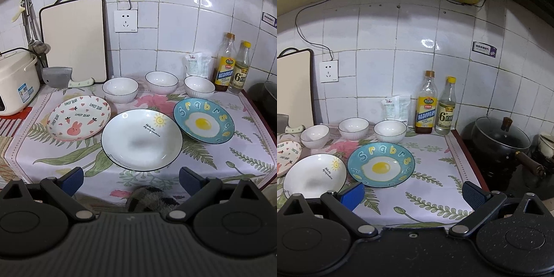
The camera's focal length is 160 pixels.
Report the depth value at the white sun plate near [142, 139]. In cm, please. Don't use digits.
Forty-three centimetres.

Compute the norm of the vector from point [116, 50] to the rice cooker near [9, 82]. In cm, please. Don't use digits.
Forty-four centimetres.

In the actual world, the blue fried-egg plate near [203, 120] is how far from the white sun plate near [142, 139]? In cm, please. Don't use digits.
Twenty-two centimetres.

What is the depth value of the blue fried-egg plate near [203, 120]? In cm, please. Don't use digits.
Forty-eight centimetres.

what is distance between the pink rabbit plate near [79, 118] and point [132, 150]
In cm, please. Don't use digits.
Twenty-one centimetres.

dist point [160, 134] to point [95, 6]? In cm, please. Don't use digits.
Fifty-one centimetres.

